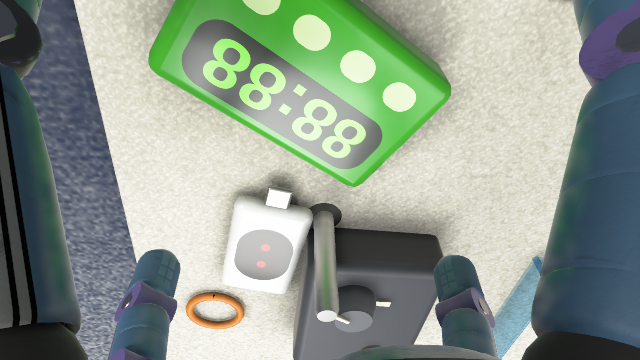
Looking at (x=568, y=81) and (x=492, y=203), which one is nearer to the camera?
(x=568, y=81)

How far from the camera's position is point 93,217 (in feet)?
0.992

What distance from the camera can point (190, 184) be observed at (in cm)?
27.5

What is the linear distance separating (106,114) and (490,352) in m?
0.233

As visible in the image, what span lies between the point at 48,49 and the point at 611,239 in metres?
0.262

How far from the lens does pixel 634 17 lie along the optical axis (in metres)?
0.076

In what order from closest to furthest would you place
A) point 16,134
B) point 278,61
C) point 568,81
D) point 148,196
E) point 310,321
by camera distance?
point 16,134 < point 278,61 < point 568,81 < point 148,196 < point 310,321

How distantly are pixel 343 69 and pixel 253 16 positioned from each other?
0.046 m

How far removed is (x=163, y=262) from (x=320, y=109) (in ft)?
0.359

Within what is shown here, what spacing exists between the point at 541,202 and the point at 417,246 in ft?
0.300

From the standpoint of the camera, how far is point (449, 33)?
0.214 metres

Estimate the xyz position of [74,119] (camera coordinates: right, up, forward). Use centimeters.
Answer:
(-14.9, 3.7, 25.1)

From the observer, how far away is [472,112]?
24.4 cm

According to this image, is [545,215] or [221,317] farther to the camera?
[221,317]

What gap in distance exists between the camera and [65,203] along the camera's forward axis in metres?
0.293

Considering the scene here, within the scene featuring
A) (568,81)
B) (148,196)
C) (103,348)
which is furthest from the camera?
(103,348)

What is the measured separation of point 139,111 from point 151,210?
0.079 metres

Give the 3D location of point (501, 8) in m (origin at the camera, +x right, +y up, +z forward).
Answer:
(0.091, 0.086, 0.207)

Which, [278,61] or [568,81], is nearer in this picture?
[278,61]

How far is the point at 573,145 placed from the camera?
7.3 cm

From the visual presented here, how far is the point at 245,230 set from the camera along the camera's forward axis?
0.283m

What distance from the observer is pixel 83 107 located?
24.6cm

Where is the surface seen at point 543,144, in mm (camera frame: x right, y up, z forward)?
(140, 22, 259)
